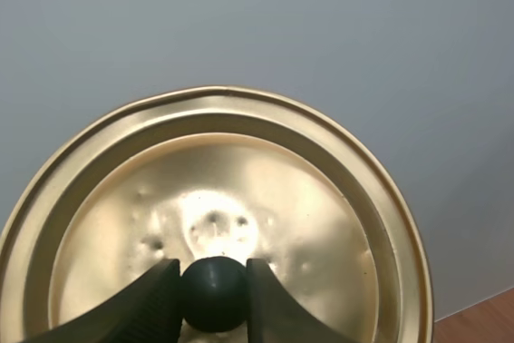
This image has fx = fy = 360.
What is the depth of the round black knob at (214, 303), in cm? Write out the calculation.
Real size ≈ 2.5 cm
Edge pixels: (214, 257), (214, 331)
Size in pixels = 331 − 257 = 74 px
Depth = focal length × real size / size in pixels = 360 × 2.5 / 74 = 12.2 cm
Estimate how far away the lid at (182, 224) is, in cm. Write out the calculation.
Real size ≈ 15.7 cm
Edge pixels: (14, 210), (421, 246)
Size in pixels = √((421 − 14)² + (246 − 210)²) = 409 px
Depth = focal length × real size / size in pixels = 360 × 15.7 / 409 = 13.8 cm
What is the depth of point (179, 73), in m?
0.265
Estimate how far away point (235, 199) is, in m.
0.150
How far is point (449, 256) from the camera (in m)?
0.450
